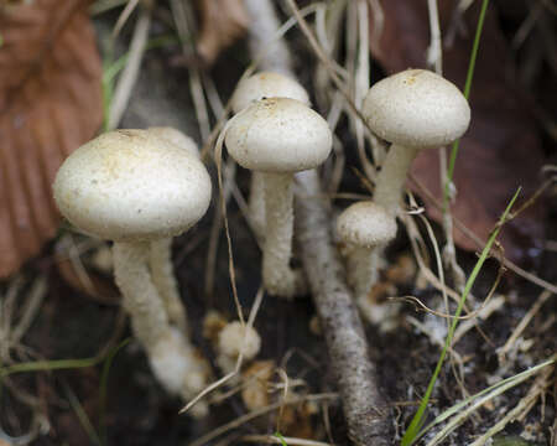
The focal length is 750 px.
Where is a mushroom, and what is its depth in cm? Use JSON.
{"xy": [133, 219], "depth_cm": 13.9}
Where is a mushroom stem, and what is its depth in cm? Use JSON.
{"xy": [156, 323], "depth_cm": 18.0}
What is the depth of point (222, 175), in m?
0.199
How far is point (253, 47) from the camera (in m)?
0.207
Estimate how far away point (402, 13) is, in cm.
20.0
